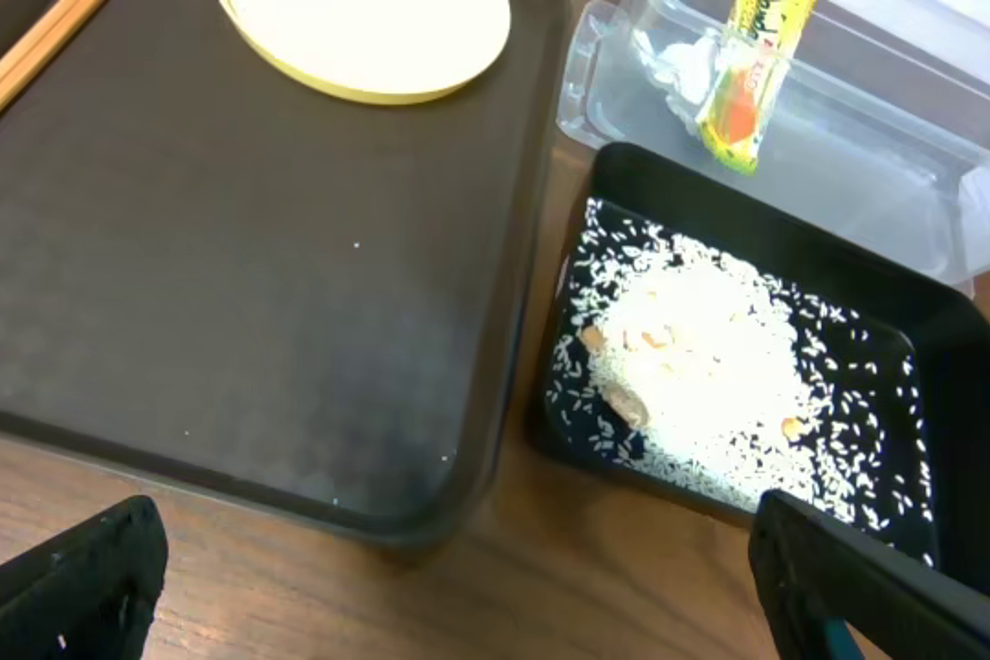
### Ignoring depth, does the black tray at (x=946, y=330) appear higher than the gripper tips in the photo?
Yes.

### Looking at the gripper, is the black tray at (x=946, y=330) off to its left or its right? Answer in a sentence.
I'm going with right.

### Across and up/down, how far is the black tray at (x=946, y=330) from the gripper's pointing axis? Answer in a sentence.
It's 31 centimeters right and 8 centimeters down in the gripper's frame.

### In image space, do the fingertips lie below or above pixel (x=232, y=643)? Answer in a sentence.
The fingertips appear above pixel (x=232, y=643) in the image.

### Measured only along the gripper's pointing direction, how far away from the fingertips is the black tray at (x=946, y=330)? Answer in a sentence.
It's 26 centimeters.

